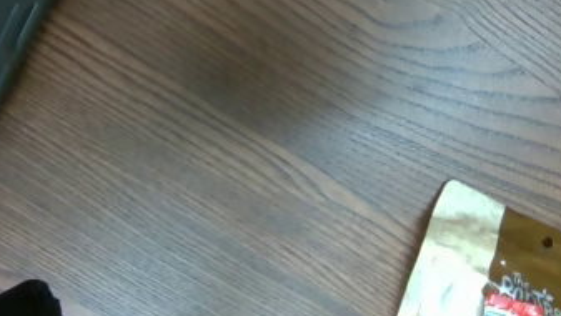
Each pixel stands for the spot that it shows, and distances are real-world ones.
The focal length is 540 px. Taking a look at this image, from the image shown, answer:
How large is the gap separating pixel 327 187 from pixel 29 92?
0.19m

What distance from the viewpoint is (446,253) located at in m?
0.34

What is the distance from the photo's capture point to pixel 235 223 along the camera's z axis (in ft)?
1.18

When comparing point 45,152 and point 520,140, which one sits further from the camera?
point 45,152

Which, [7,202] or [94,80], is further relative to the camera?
[7,202]

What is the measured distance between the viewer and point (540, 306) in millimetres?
320

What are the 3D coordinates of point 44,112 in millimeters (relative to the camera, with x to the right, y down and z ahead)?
(-143, -29, 351)

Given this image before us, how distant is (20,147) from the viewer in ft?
1.17

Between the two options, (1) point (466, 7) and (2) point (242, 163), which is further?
(2) point (242, 163)

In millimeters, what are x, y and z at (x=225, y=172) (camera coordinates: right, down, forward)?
(-33, 8, 351)

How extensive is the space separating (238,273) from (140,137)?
10.9 centimetres

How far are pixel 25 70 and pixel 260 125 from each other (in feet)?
0.47

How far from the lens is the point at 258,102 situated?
1.109 feet

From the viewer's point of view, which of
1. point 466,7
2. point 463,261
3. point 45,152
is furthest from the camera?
point 45,152

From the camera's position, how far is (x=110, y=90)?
34.4cm

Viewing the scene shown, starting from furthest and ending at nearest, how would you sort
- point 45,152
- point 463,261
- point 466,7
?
point 45,152 → point 463,261 → point 466,7

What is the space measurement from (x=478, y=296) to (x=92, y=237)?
249 millimetres

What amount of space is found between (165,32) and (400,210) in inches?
7.24

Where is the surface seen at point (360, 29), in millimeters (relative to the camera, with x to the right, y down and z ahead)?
(49, -79, 322)

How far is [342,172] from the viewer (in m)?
0.34

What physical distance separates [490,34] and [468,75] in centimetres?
2.9

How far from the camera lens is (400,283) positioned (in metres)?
0.36

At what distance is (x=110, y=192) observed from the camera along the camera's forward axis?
360 mm
